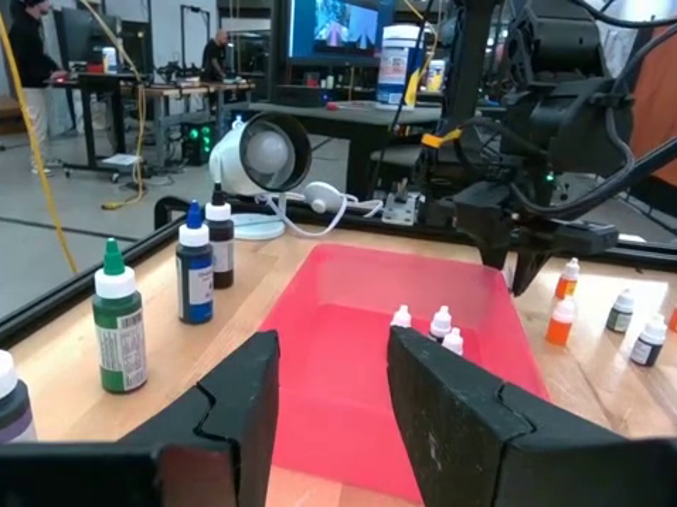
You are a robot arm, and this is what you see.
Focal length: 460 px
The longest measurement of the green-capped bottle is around 11.7 cm.
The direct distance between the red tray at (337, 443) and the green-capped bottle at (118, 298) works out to 17.6 cm.
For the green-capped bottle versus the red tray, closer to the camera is the red tray.
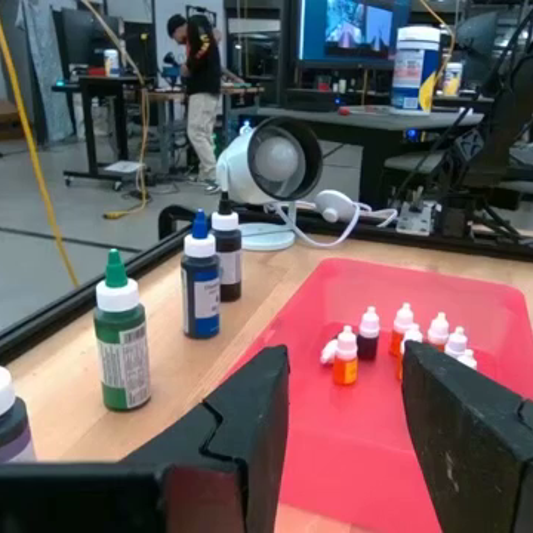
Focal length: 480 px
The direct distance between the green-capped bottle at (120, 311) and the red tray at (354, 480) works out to 18.3 cm.
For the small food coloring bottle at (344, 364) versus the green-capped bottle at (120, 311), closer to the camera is the green-capped bottle.
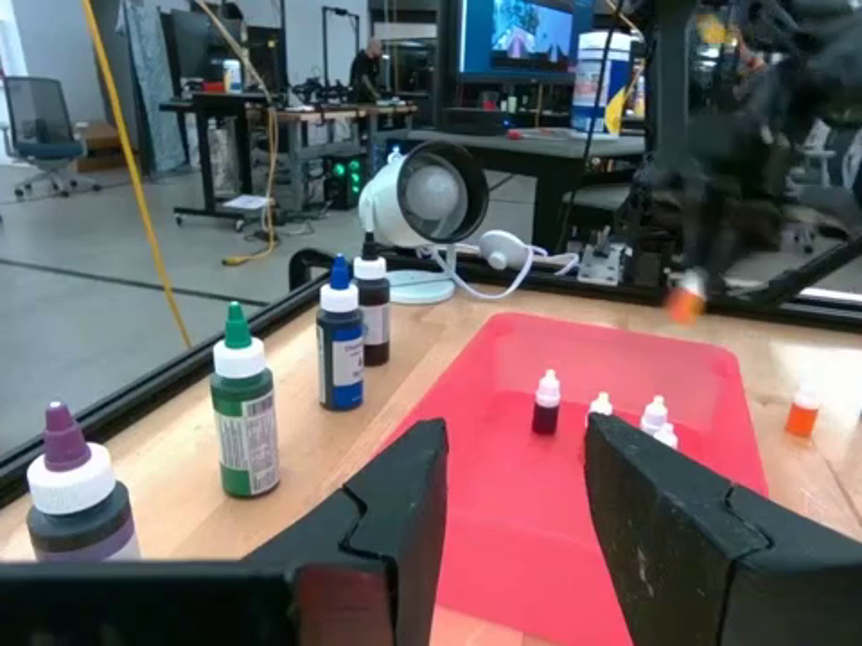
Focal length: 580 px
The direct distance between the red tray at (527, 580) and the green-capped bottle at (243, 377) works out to 18.2 cm.
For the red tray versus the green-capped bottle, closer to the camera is the red tray.
